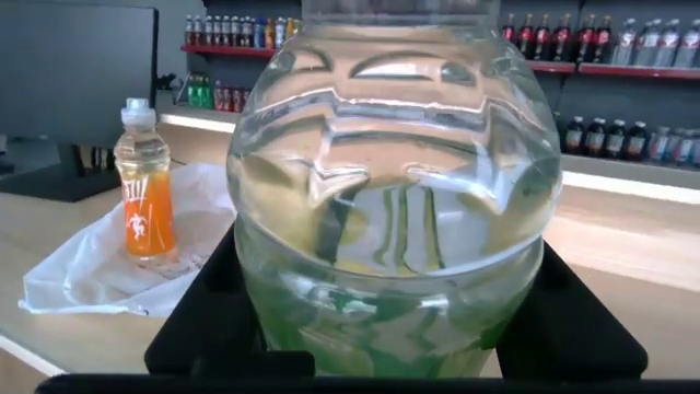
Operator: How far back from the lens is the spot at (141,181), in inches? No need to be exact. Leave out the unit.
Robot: 19
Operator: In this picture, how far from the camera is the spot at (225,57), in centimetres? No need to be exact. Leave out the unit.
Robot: 228
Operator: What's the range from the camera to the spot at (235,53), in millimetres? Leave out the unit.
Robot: 2126
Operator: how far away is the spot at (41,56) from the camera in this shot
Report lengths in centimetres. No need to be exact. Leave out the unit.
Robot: 78
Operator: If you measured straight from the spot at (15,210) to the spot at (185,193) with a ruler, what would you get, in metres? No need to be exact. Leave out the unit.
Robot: 0.33
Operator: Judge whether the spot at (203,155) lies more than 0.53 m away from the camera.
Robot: Yes.
